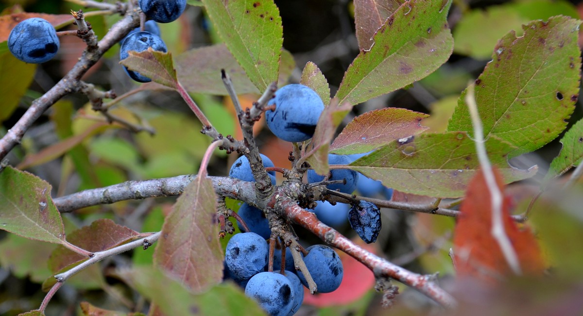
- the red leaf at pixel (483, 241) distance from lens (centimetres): 11
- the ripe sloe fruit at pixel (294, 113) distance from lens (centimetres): 14
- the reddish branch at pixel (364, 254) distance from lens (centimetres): 13
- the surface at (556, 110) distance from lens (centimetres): 15
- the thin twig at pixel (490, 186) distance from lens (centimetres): 10
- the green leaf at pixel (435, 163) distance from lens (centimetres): 14
